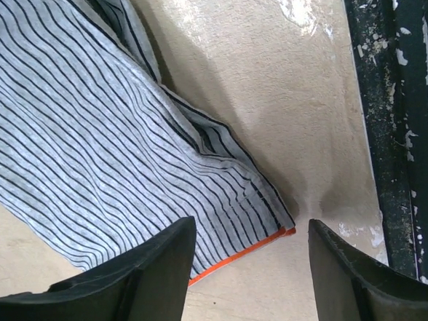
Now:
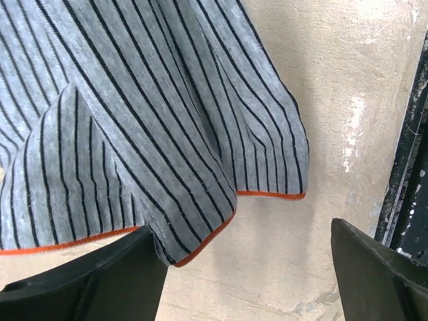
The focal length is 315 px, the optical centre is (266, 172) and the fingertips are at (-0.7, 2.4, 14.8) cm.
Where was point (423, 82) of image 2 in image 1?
[373, 96]
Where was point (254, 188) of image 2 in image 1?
[231, 252]
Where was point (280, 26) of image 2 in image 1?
[205, 91]
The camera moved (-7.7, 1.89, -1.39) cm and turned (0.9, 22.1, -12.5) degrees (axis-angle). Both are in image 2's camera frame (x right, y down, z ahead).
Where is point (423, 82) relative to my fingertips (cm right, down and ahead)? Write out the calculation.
In image 1: (373, 96)
Lens distortion: small
With the camera's turn undone = (373, 96) rotated by (-0.9, -22.1, 12.5) degrees = (261, 116)
Shift in x = 261 - 423 = -162 px
Pixels from centre = 261 - 266 = -5 px
Depth = (focal length * move right - pixels from centre * move ahead) / shift = (315 * (-7.7) - (-5) * (-1.39)) / (-162) = (-2425.5 - 6.95) / (-162) = -2432.45 / (-162) = 15.0 cm
Right of the camera = (x - centre x) * depth / focal length = (423 - 266) * 15.0 / 315 = 7.5 cm
Down from the camera = (y - centre y) * depth / focal length = (82 - 172) * 15.0 / 315 = -4.3 cm
From the fingertips = (right, down, depth) - fingertips = (7.5, -4.3, 15.0) - (-0.7, 2.4, 14.8) = (8.2, -6.7, 0.2) cm
Between the fingers? no
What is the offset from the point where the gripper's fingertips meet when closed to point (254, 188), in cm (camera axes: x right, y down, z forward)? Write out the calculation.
In image 1: (231, 252)
Lens distortion: small
With the camera's turn undone = (231, 252) rotated by (-0.9, -22.1, 12.5) degrees = (75, 244)
Shift in x = 75 - 254 = -179 px
Pixels from centre = 75 - 266 = -191 px
Depth = (focal length * move right - pixels from centre * move ahead) / shift = (315 * (-7.7) - (-191) * (-1.39)) / (-179) = (-2425.5 - 265.49) / (-179) = -2690.99 / (-179) = 15.0 cm
Right of the camera = (x - centre x) * depth / focal length = (254 - 266) * 15.0 / 315 = -0.6 cm
Down from the camera = (y - centre y) * depth / focal length = (188 - 172) * 15.0 / 315 = 0.8 cm
From the fingertips = (right, down, depth) - fingertips = (-0.6, 0.8, 15.0) - (-0.7, 2.4, 14.8) = (0.1, -1.6, 0.2) cm
Between the fingers? maybe
